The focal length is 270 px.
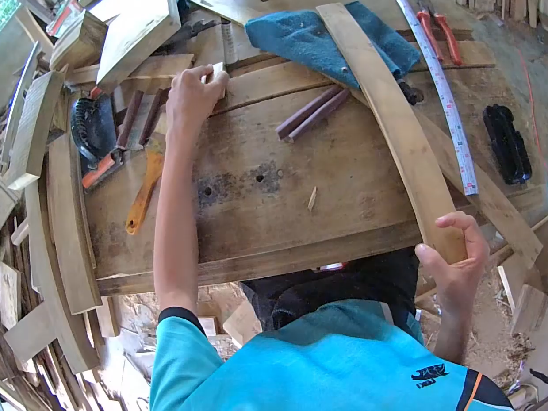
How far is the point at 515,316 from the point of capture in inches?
31.53

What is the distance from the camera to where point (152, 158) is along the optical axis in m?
0.374

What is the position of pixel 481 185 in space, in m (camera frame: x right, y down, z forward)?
(0.250, -0.026, 0.259)

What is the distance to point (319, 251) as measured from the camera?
33.3 centimetres

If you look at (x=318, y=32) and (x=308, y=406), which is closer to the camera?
(x=308, y=406)

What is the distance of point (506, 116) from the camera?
0.262 metres

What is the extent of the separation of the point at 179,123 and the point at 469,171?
1.171ft

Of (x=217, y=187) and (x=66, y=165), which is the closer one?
(x=217, y=187)

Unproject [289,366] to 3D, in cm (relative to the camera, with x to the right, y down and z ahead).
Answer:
(1.5, 17.2, 25.6)

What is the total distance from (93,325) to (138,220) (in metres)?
1.506

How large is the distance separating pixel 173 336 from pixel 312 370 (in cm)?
14.7

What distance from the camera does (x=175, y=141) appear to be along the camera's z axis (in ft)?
1.027

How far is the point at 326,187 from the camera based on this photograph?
32.6cm

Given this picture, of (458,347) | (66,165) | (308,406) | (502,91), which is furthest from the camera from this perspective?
(66,165)

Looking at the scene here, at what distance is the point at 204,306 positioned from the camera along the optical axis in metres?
1.206

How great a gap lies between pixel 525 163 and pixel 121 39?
701 mm

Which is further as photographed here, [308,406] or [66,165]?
[66,165]

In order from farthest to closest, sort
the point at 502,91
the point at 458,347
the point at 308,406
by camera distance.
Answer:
the point at 502,91
the point at 458,347
the point at 308,406

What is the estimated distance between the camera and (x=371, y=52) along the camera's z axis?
30.3 cm

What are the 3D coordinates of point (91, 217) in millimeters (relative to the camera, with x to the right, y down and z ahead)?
(-322, 19, 401)

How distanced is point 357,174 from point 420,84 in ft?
0.563

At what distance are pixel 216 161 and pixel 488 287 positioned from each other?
127.4cm

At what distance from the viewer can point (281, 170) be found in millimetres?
342
